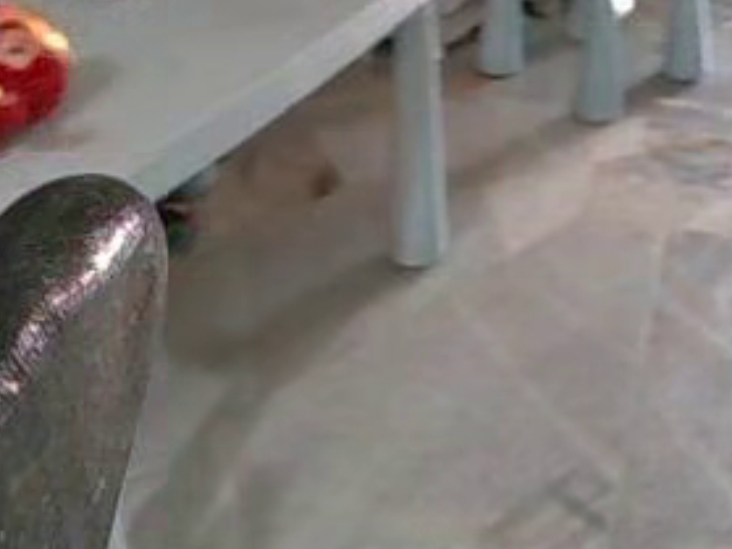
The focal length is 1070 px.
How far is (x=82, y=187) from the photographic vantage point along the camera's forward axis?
99 millimetres

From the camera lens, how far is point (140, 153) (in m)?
0.865

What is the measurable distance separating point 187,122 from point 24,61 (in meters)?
0.138

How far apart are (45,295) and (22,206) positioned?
20 mm

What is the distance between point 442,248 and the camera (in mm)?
1442

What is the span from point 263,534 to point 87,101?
1.552ft

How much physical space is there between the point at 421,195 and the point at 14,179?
62.7 centimetres

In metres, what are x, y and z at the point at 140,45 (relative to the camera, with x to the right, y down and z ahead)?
(-0.220, -0.223, 1.034)

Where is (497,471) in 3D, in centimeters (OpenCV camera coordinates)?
(14.1, 20.8, 116.8)

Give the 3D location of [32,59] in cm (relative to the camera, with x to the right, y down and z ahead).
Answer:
(-27.2, -17.6, 87.1)

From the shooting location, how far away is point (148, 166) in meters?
0.854

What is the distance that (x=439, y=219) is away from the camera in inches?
55.26

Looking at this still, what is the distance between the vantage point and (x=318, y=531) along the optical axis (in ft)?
3.680

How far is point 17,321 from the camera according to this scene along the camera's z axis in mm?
75

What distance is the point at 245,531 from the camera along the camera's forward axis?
1128 millimetres

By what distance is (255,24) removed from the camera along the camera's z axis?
1.062 m

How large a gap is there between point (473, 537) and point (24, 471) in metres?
1.070
